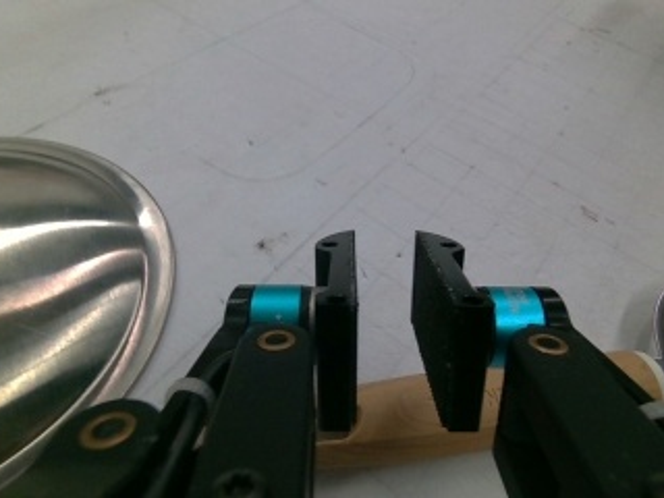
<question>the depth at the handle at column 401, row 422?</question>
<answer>12.3 centimetres</answer>
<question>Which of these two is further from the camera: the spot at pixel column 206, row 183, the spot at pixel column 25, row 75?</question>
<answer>the spot at pixel column 25, row 75</answer>
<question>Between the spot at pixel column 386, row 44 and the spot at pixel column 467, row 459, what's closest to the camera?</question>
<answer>the spot at pixel column 467, row 459</answer>
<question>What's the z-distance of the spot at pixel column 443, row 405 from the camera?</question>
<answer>8.3 centimetres</answer>
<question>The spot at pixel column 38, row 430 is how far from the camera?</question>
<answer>12.2 centimetres</answer>
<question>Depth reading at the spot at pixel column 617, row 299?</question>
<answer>17.4 centimetres</answer>
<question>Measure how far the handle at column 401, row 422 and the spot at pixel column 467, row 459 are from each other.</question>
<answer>2.7 centimetres</answer>
